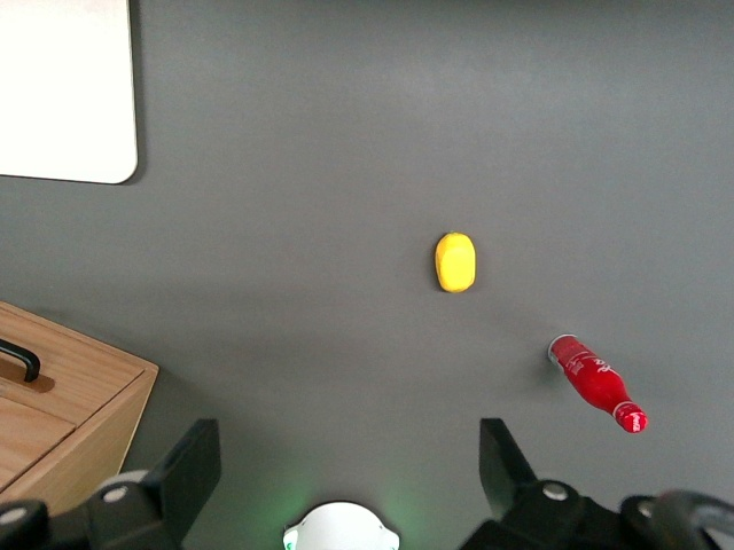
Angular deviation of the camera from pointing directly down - 15 degrees
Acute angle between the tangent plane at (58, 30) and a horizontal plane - 1 degree
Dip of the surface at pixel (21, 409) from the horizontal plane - 89 degrees
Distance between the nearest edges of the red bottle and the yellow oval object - 15.8 cm
